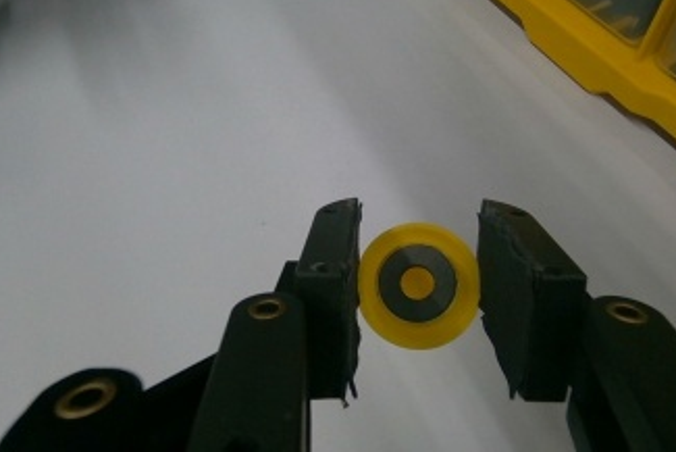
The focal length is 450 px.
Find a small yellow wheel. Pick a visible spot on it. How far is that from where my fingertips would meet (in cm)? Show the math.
Where the fingertips would meet: pixel (409, 228), depth ≈ 11.2 cm
Small yellow wheel: pixel (419, 267), depth ≈ 8.9 cm
Ahead = object depth - fingertip depth = 8.9 - 11.2 = -2.3 cm
Right of the fingertips ≈ 0.0 cm
Down from the fingertips ≈ 0.6 cm
Straight-line distance = sqrt(ahead^2 + right^2 + down^2) = sqrt((-2.3)^2 + 0.0^2 + 0.6^2) = 2.4 cm
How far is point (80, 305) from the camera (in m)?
0.20
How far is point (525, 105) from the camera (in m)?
0.23
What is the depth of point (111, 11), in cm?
31.2
